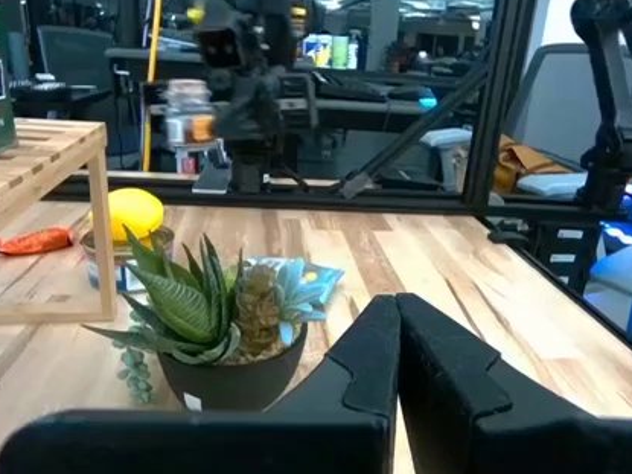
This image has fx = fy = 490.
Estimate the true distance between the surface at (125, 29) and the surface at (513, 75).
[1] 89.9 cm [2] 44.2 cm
1

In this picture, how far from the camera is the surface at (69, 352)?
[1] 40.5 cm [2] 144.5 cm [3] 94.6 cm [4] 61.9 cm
1

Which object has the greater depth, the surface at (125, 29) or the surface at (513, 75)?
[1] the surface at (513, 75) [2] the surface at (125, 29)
2

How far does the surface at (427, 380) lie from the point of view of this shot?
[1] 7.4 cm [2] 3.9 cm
1

